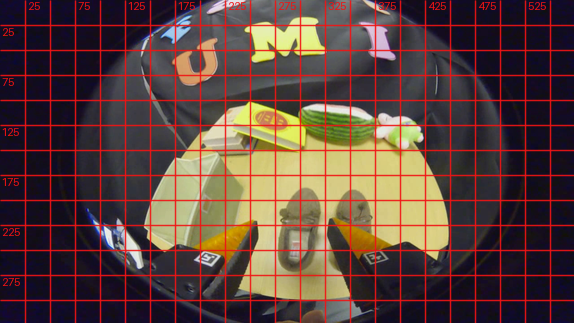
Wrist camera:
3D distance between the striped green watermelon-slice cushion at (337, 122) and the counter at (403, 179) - 30.8 cm
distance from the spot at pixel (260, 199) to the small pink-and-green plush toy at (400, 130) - 54.8 cm
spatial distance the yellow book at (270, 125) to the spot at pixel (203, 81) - 53.7 cm
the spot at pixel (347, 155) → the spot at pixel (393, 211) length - 26.4 cm
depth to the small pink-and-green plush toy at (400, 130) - 39.7 cm
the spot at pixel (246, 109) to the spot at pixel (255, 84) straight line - 21.9 cm
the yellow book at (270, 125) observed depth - 48.8 cm
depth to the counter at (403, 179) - 34.7 cm
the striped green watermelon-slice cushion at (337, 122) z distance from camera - 44.8 cm
